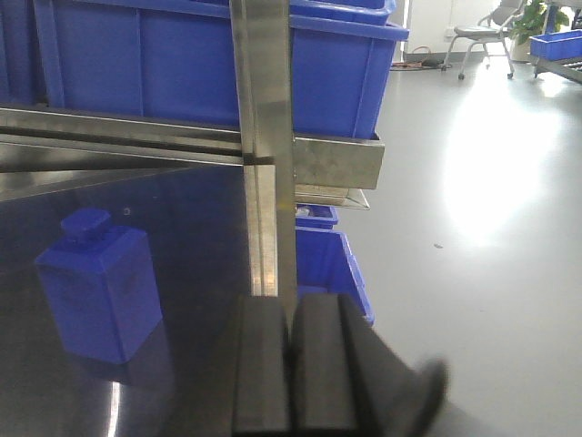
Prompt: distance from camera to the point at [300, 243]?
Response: 122.2 cm

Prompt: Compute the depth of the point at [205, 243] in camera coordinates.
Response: 39.2 cm

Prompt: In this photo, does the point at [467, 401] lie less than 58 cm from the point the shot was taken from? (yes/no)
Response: No

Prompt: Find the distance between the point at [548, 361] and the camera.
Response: 121.8 cm

